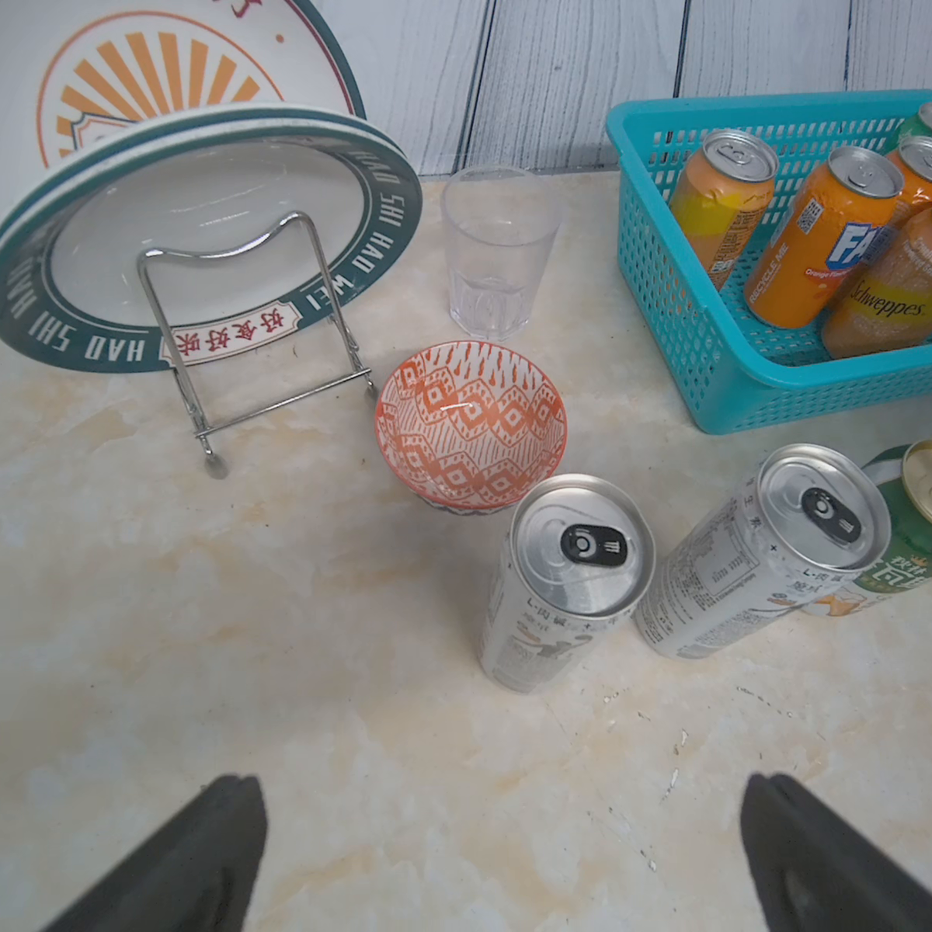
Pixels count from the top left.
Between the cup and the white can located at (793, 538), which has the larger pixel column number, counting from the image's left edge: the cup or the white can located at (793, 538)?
the white can
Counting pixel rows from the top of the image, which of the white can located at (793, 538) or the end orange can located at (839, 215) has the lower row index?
the end orange can
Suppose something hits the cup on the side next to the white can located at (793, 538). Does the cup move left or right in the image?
left
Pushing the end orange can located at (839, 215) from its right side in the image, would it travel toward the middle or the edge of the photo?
the middle
